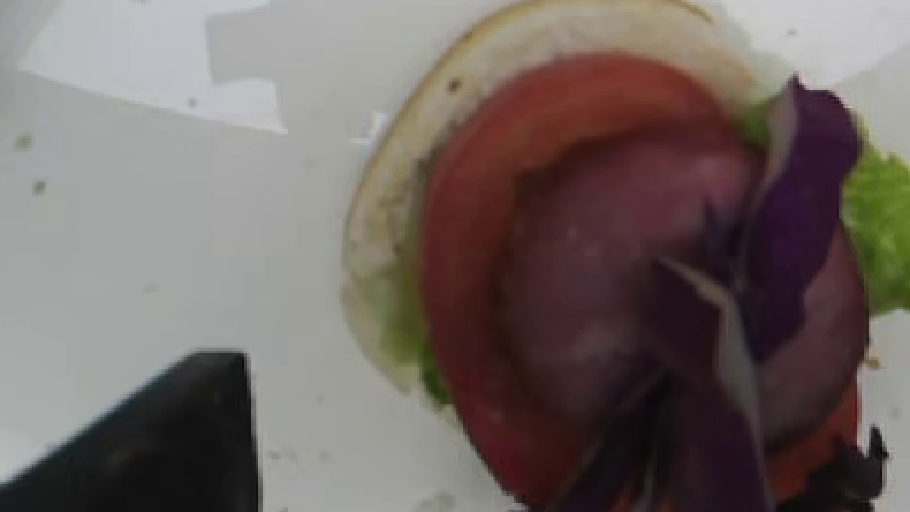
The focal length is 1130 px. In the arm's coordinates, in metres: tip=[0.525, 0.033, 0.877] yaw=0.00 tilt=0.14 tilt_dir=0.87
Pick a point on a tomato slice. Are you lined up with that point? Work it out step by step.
Tomato slice: pixel (590, 98)
Spot straight below the gripper: (560, 267)
Offset right in the picture ≈ 0.006 m
Offset up in the picture ≈ 0.022 m
Picture right, in the arm's axes = (cos(yaw), sin(yaw)) = (cos(0.00), sin(0.00)) = (1.000, 0.000)
Picture up, in the arm's axes = (-sin(yaw), cos(yaw)) = (0.000, 1.000)
Move = offset right · picture right + offset up · picture up = 0.006 · (1.000, 0.000) + 0.022 · (0.000, 1.000) = (0.006, 0.022) m
Goal = tip + move = (0.525, 0.033) + (0.006, 0.022) = (0.531, 0.055) m
Length of the move = √(0.006² + 0.022²) = 0.023 m
Lined up (within 0.02 m)? 0.023 ≥ 0.02, so no
